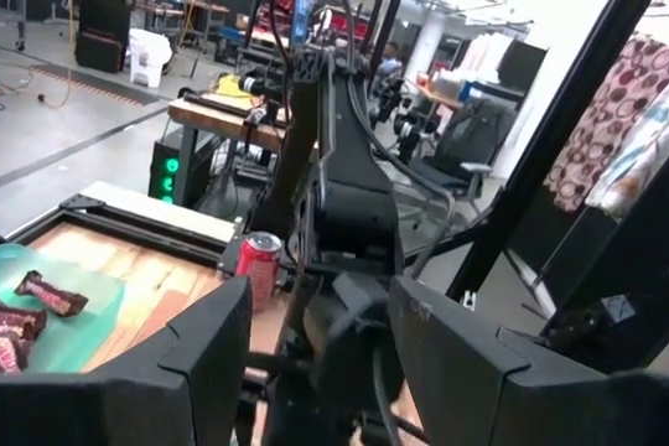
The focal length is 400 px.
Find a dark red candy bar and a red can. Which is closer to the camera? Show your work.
Dark red candy bar: pixel (67, 302), depth ≈ 54.4 cm
Red can: pixel (259, 248), depth ≈ 61.2 cm
Depths: 54.4 < 61.2
Closer to the camera: dark red candy bar
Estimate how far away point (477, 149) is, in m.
3.165
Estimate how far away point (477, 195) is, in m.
3.041
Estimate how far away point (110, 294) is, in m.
0.561
